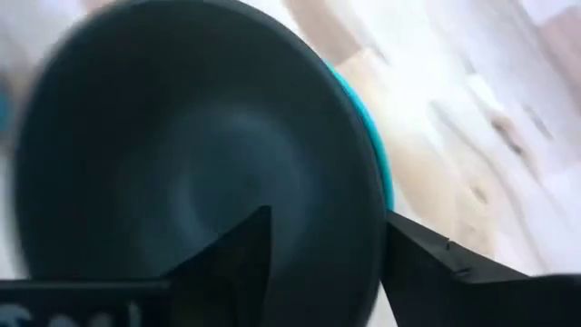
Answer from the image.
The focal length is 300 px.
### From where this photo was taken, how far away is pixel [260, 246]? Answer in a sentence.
The camera is 3 inches from pixel [260, 246].

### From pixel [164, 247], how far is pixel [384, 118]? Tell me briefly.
~7 inches

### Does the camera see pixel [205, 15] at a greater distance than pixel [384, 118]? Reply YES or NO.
NO

